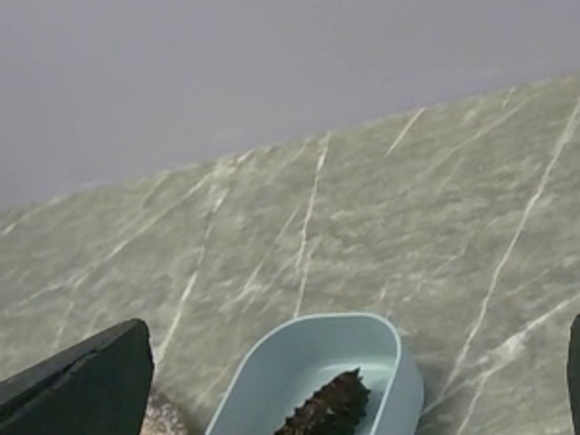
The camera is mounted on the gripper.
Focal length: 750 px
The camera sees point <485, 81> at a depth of 60 centimeters.
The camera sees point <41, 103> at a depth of 80 centimeters.
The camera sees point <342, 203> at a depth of 58 centimeters.
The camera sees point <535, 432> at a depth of 35 centimeters.
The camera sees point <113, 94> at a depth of 75 centimeters.
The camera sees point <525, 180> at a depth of 50 centimeters.
